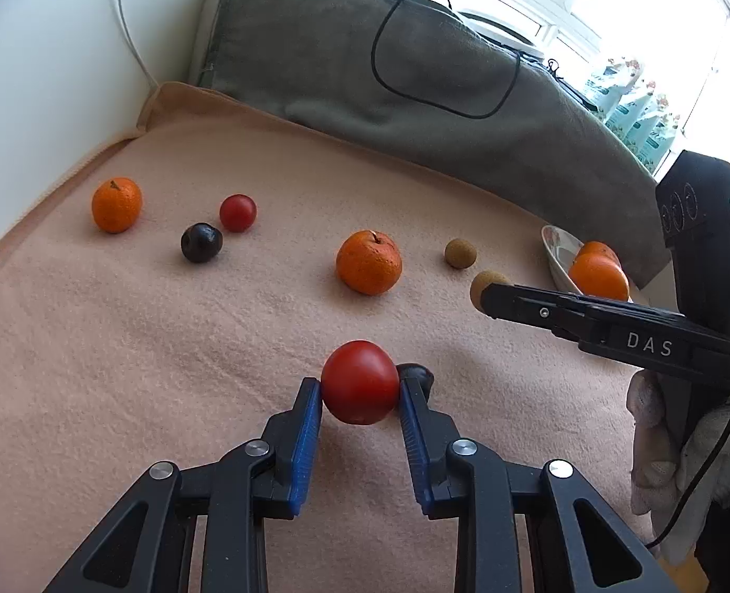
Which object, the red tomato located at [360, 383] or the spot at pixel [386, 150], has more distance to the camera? The spot at pixel [386, 150] is further away.
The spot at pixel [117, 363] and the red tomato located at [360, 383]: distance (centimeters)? About 10.9 cm.
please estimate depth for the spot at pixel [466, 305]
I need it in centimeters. It's 22.8 cm away.
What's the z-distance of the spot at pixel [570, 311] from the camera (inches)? The depth is 4.5 in.
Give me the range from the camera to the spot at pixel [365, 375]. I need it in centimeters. Approximately 11.2 cm.
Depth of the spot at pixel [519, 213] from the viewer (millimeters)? The spot at pixel [519, 213] sits about 384 mm away.
